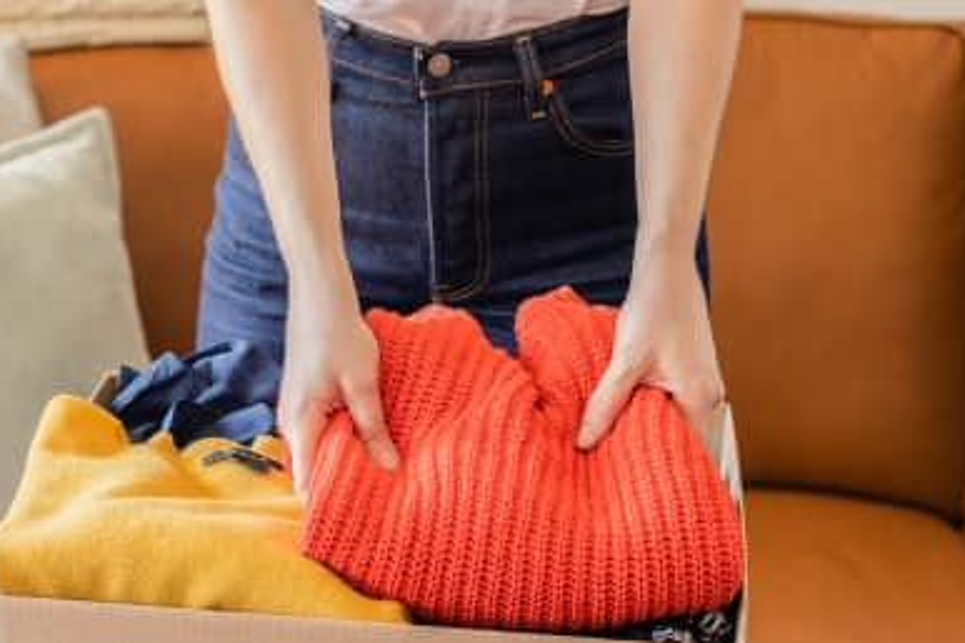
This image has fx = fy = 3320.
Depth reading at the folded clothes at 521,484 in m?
1.86m.
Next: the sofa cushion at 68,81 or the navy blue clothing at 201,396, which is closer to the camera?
The navy blue clothing.
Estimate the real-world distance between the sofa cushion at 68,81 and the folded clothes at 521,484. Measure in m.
1.36m.
